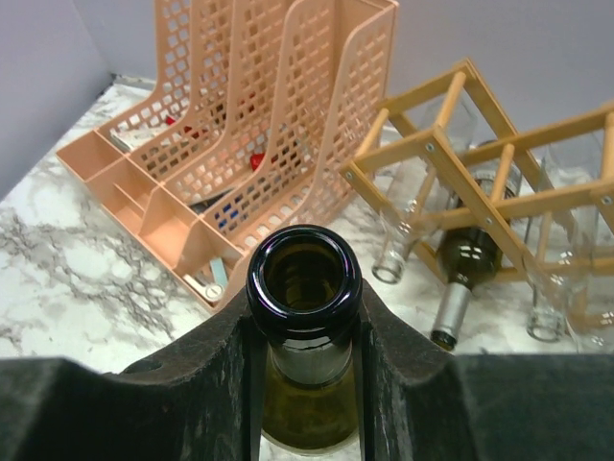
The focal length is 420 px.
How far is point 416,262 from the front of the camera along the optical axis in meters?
0.56

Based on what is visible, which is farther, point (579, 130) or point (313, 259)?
point (579, 130)

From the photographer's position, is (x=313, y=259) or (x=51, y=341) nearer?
(x=313, y=259)

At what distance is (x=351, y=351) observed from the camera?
129mm

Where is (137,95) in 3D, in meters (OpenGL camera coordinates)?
(-0.316, 0.253, -0.794)

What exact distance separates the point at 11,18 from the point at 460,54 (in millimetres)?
680

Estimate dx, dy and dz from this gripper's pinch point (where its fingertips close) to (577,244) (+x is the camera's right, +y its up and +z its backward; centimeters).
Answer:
(25.5, 0.7, -23.2)

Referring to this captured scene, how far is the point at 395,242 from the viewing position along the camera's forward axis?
40.9 cm

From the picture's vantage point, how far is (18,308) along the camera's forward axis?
0.55 metres

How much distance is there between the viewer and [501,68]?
57.3cm

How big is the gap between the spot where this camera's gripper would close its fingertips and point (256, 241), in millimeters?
447

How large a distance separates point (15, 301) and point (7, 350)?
6.7 centimetres

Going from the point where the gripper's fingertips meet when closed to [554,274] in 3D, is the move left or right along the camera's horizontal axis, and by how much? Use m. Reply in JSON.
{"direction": "right", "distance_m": 0.233}

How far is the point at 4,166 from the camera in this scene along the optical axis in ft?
2.30

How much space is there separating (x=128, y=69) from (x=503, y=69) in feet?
2.27

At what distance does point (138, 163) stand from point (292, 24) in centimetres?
29.8

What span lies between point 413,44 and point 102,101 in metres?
0.57

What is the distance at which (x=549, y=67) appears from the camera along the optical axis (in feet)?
1.80

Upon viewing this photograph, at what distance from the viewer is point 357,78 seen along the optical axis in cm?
45.1

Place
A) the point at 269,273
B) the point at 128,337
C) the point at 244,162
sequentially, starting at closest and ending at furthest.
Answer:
the point at 269,273 < the point at 128,337 < the point at 244,162

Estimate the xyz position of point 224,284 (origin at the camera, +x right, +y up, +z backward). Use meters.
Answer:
(-0.102, -0.068, -0.526)

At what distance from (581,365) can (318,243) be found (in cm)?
7.9

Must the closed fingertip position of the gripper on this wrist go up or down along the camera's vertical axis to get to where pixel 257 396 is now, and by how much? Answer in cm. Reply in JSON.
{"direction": "down", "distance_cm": 2.7}

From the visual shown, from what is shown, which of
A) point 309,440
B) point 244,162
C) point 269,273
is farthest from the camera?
point 244,162

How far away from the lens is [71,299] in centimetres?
55.8

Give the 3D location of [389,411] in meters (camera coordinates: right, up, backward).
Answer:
(0.012, -0.027, -0.061)
